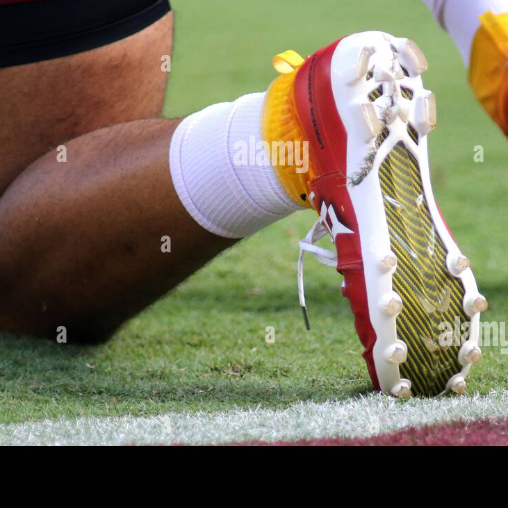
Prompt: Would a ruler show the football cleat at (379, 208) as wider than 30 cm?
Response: No

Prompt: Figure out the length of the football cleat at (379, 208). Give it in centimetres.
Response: 28

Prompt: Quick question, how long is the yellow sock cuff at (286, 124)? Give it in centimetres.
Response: 12

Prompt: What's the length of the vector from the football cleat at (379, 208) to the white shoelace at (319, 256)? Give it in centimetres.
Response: 9

